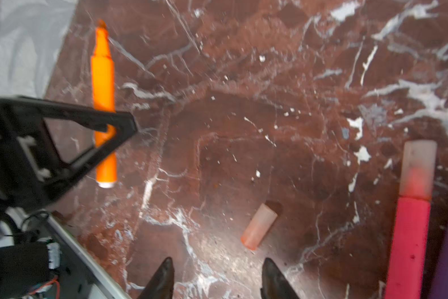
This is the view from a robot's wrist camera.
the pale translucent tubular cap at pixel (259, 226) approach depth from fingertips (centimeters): 5.9
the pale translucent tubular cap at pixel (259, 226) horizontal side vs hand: right
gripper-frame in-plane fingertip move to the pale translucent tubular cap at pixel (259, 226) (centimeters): right: 3.9 and down: 3.6
